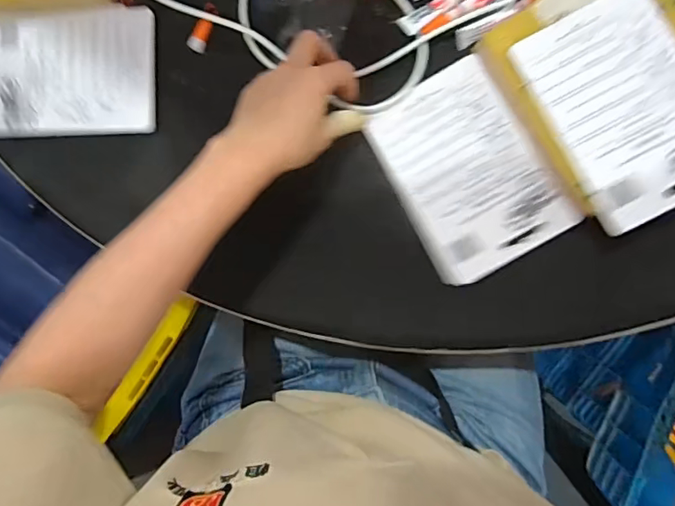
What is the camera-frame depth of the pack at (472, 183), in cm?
42.7
